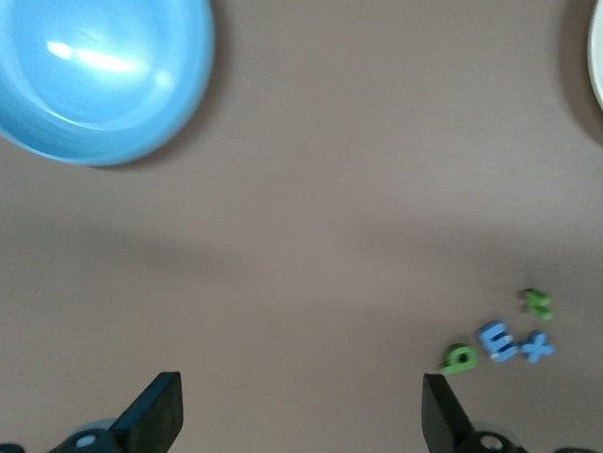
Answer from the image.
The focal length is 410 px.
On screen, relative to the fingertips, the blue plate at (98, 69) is higher.
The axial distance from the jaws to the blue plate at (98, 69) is 17.6 cm.
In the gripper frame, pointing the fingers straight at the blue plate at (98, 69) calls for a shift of 17.3 cm left and 18.6 cm up.
